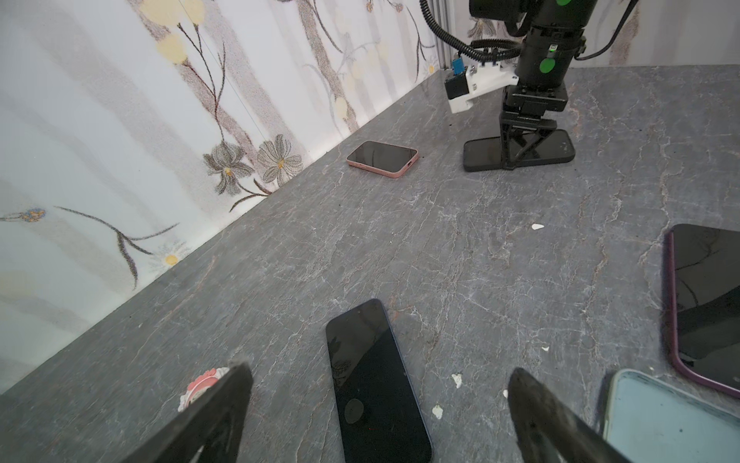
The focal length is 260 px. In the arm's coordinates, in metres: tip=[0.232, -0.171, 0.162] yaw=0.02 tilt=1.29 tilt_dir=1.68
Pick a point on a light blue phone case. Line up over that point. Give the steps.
Light blue phone case: pixel (672, 425)
Spot straight below the gripper: (437, 451)
Offset right in the picture ≈ 0.158 m
Offset up in the picture ≈ 0.005 m
Picture right, in the arm's axes = (cos(yaw), sin(yaw)) = (cos(0.02), sin(0.02)) = (1.000, 0.020)
Picture up, in the arm's axes = (-sin(yaw), cos(yaw)) = (-0.020, 1.000)
Move = offset right · picture right + offset up · picture up = 0.158 · (1.000, 0.020) + 0.005 · (-0.020, 1.000) = (0.158, 0.008) m
Goal = tip + move = (0.232, -0.171) + (0.158, 0.008) = (0.390, -0.163) m
Length of the move = √(0.158² + 0.008²) = 0.158 m
Lined up to begin with (within 0.02 m)? 0.158 ≥ 0.02, so no
